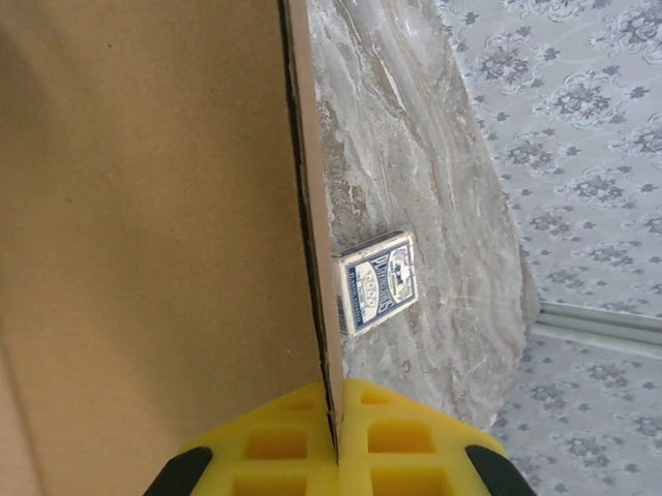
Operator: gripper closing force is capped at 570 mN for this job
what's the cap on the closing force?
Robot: 570 mN
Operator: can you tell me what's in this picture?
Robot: yellow gripper fingers meet at the edge of a brown cardboard panel, with a small blue and white card box on a marbled surface beside it and floral-patterned grey walls behind.
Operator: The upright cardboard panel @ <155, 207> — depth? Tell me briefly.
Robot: Somewhere near 0.14 metres.
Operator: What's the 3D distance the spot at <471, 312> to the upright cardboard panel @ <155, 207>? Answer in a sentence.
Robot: My estimate is 0.42 metres.
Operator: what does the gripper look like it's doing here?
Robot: gripping a cardboard edge
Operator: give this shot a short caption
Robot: yellow gripper at a cardboard edge
